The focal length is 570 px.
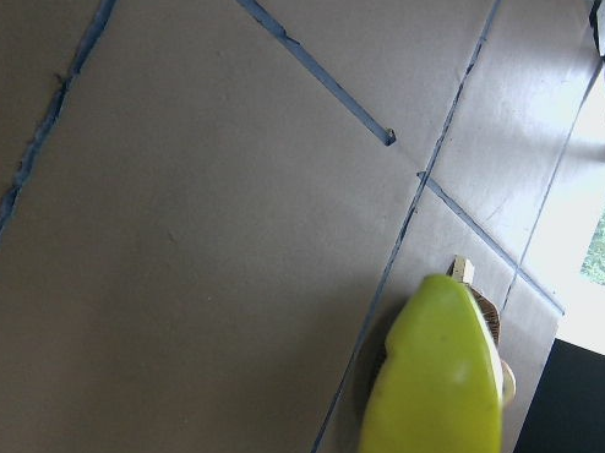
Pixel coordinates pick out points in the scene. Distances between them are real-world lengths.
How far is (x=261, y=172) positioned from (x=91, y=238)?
140 mm

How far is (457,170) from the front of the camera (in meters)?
0.68

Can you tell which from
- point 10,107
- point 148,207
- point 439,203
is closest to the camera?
point 10,107

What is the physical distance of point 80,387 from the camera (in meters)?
0.36

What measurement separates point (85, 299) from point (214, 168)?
12.1 cm

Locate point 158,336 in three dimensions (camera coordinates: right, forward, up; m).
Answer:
(-0.100, 0.398, -0.076)

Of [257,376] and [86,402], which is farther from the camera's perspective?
[257,376]

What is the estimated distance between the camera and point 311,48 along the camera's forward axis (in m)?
0.44

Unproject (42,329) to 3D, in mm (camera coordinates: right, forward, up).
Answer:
(-150, 332, -60)

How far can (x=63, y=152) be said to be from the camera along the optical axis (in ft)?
1.03

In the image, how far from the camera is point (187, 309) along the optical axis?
413mm

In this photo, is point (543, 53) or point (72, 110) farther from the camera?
point (543, 53)

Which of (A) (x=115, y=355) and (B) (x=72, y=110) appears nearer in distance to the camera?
(B) (x=72, y=110)

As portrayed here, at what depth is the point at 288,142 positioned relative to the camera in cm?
44.7

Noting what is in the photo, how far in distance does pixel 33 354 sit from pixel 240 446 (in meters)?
0.23

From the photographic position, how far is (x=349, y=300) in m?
0.57

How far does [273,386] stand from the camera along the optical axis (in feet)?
1.68

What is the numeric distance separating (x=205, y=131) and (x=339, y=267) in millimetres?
215

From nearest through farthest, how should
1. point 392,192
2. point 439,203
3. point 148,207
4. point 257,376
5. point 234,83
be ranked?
point 148,207
point 234,83
point 257,376
point 392,192
point 439,203

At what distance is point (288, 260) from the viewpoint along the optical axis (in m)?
0.48

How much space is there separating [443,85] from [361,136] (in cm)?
14.7

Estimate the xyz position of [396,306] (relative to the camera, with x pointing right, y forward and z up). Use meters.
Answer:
(0.107, 0.648, -0.092)

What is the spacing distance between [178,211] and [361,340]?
0.990 ft
